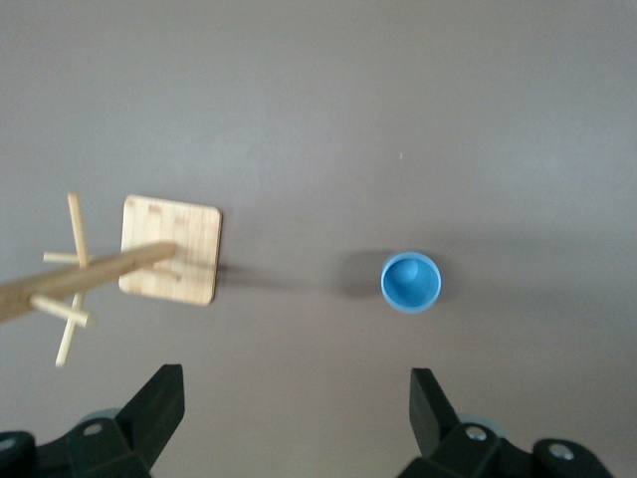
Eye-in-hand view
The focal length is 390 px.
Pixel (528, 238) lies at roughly 603 millimeters from the camera.
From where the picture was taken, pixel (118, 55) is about 611 millimeters away.
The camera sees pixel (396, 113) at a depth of 594 millimeters.
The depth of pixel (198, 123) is 616 millimeters.
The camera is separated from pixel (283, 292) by 641 millimeters.
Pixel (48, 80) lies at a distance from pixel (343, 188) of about 514 millimeters.
